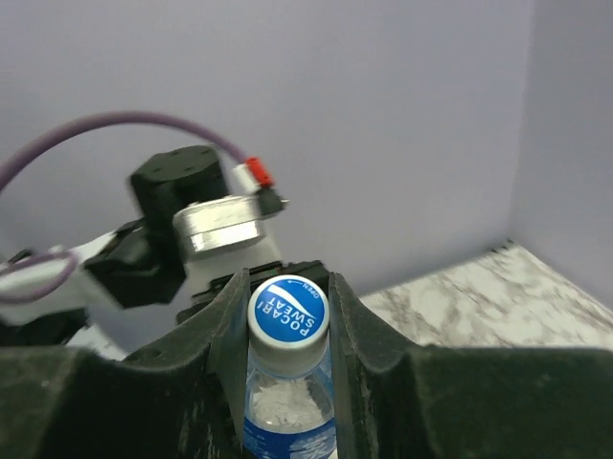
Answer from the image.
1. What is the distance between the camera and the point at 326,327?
~12 cm
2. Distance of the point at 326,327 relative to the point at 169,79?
~57 cm
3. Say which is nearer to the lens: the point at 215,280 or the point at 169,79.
The point at 215,280
